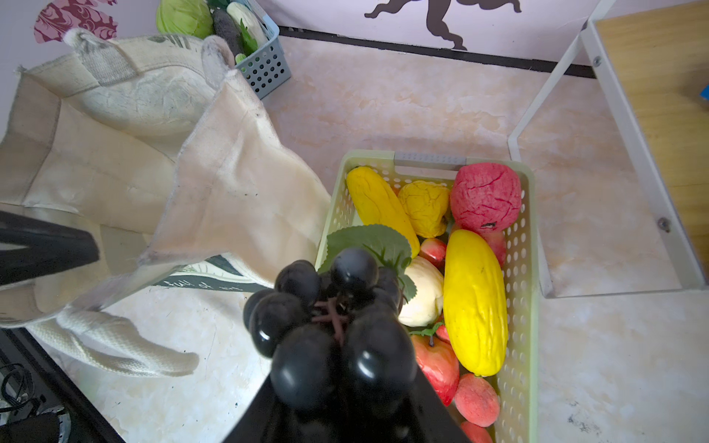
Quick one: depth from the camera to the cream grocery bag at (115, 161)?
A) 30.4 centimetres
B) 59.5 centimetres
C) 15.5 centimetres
A)
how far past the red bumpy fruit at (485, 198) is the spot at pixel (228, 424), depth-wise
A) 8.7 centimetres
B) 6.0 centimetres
A)
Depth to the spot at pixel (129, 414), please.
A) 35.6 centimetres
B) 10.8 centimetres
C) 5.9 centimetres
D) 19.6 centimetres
A)
